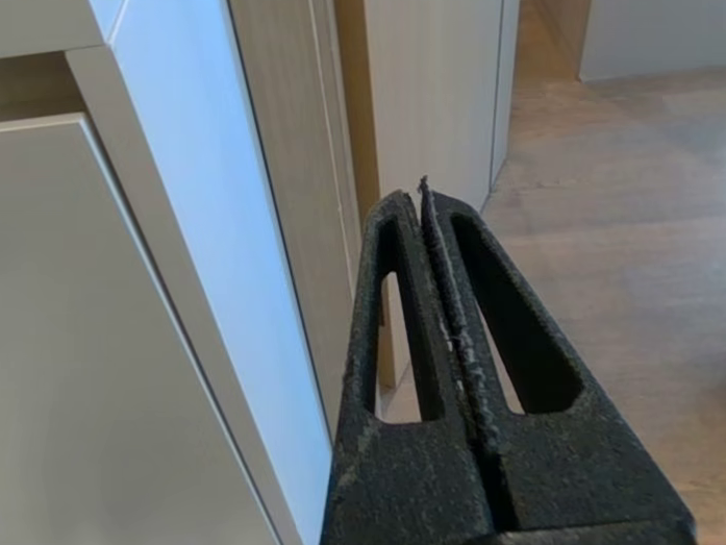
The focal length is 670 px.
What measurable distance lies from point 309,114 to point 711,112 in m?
1.408

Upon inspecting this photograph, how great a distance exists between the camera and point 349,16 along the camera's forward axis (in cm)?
53.9

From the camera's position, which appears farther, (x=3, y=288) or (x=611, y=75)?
(x=611, y=75)

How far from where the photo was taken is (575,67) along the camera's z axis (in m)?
1.746

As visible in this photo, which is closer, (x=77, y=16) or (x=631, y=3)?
(x=77, y=16)

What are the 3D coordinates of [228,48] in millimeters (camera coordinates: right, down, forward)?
(-90, -150, 437)

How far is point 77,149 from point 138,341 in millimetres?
127

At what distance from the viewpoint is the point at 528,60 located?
5.904ft

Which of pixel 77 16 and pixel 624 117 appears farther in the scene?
pixel 624 117

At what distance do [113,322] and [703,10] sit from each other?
1.717m

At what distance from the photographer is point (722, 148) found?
152.1 cm

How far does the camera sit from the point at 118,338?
349 mm

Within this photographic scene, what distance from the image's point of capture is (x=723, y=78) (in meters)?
1.684

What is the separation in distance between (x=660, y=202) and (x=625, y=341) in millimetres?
375

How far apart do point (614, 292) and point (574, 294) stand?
74 mm

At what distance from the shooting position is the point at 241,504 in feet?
1.677

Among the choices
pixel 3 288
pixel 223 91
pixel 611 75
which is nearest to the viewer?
pixel 3 288

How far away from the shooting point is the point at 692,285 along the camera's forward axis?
1.287 meters

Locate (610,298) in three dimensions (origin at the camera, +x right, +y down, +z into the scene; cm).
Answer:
(46.4, 4.8, 128.1)

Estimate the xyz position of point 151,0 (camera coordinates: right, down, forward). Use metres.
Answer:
(-0.093, -0.119, 0.284)

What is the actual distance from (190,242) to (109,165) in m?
0.057

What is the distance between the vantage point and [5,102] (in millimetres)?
246

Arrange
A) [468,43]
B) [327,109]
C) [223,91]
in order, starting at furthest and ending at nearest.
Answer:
[468,43], [327,109], [223,91]
